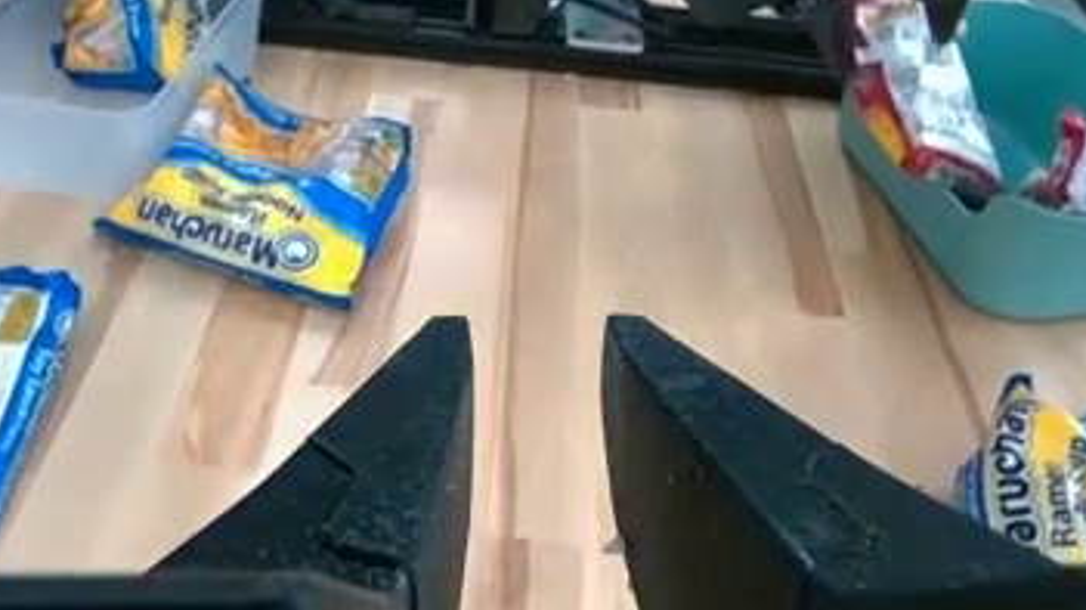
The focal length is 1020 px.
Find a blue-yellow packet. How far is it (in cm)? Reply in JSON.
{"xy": [267, 199], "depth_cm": 48.5}
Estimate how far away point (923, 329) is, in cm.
49.4
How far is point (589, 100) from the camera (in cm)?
63.8
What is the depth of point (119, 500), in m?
0.39
